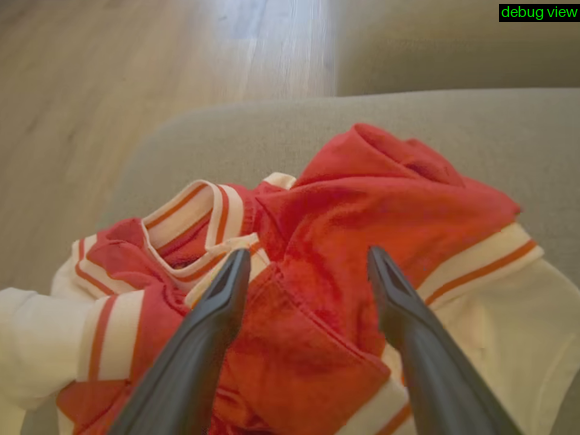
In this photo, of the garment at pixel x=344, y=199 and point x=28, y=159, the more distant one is point x=28, y=159.
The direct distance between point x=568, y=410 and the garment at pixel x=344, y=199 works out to 15.2 centimetres.
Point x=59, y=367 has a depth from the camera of 12.8 centimetres.
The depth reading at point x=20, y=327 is 13.4 centimetres.
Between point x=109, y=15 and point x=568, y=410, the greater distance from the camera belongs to point x=109, y=15.
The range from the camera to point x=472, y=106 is 24.6 centimetres.
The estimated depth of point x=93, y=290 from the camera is 15.2 centimetres.
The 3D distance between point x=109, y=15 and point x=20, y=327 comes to 159.0 centimetres.
